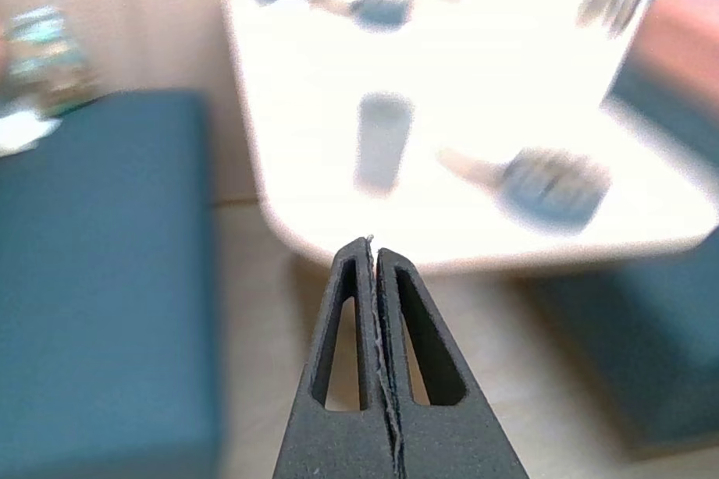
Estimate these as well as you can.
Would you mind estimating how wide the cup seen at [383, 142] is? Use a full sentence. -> The width of the cup seen at [383, 142] is 5.7 cm.
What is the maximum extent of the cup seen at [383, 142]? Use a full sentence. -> The object referred to as the cup seen at [383, 142] is roughly 12.0 cm long.
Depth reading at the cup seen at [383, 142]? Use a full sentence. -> The cup seen at [383, 142] sits 60.8 cm from the camera.
